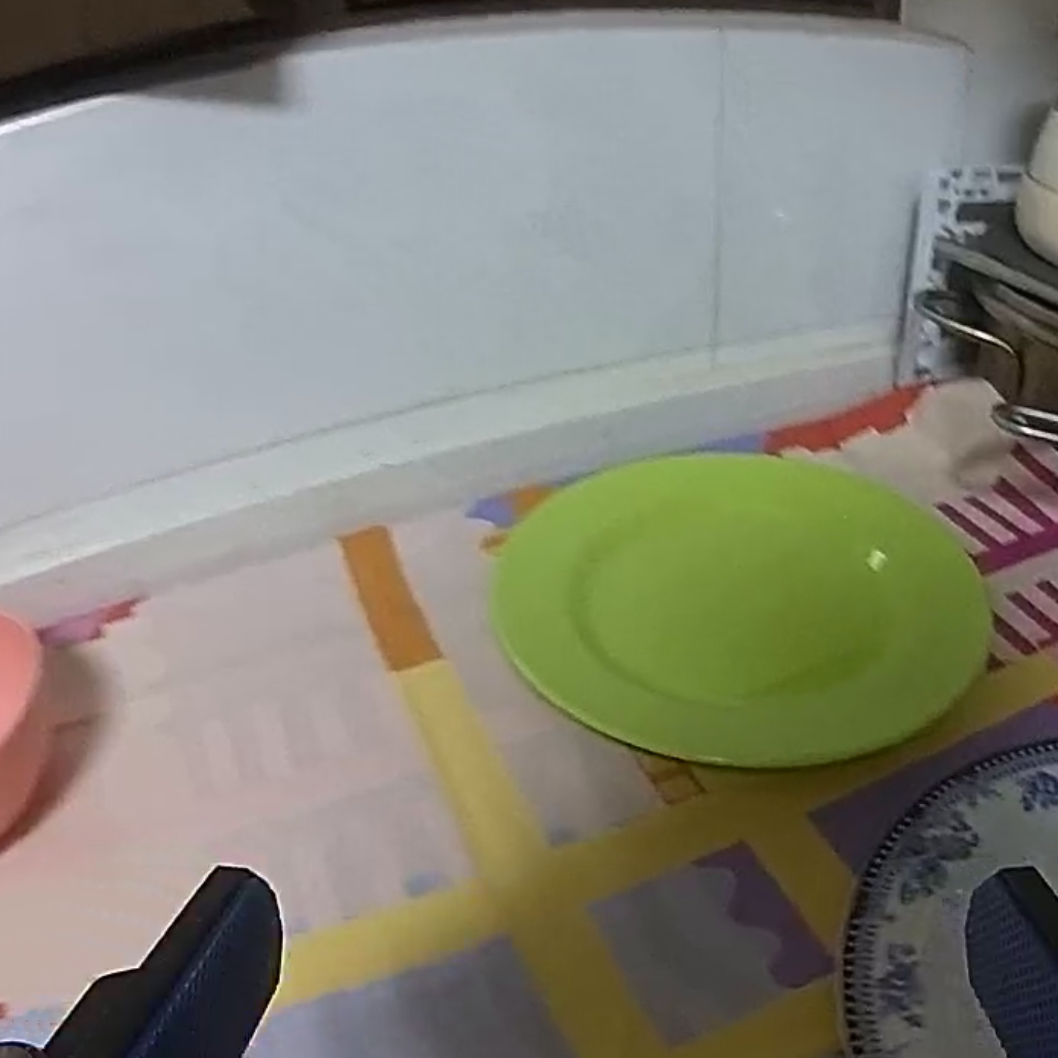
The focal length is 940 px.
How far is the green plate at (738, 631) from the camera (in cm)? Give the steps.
True size: about 21.3 cm
Edge pixels: (488, 611), (990, 611)
Size in the image = 990 - 488 = 502 px
Depth = focal length * true size / size in the image = 940 * 21.3 / 502 = 39.9 cm
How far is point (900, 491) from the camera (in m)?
0.494
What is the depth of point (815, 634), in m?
0.395
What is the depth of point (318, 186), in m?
0.360
